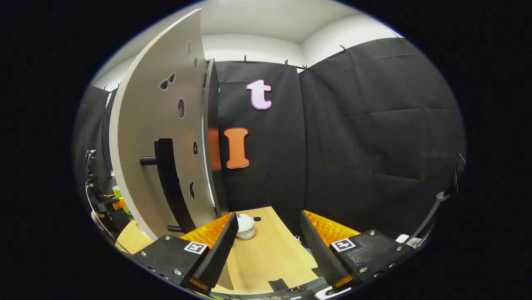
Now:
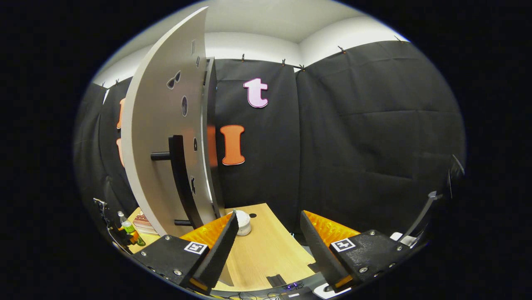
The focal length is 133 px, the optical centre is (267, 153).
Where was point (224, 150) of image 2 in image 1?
[228, 153]
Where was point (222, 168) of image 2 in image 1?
[227, 171]
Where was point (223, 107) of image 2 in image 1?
[226, 109]
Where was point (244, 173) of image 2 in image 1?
[249, 176]
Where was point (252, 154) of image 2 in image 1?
[257, 157]
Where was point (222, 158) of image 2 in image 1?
[226, 161]
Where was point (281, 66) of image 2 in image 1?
[284, 66]
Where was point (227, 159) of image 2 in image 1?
[231, 162]
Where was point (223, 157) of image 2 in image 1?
[227, 160]
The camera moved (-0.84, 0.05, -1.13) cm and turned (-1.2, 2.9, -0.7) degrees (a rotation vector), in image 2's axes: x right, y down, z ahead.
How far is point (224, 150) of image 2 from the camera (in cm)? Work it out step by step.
Same point in image 1: (228, 153)
Lens distortion: small
Without the rotation = (228, 153) rotated by (1.2, -2.9, 0.7) degrees = (221, 150)
Parallax in x = 221 − 224 = -3 px, too small to triangulate
Depth by eye ≈ 57.4 cm
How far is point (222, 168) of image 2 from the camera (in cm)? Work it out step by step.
Same point in image 1: (227, 171)
Lens distortion: small
Without the rotation = (227, 171) rotated by (1.2, -2.9, 0.7) degrees = (219, 168)
Parallax in x = 219 − 222 = -3 px, too small to triangulate
Depth by eye ≈ 58.7 cm
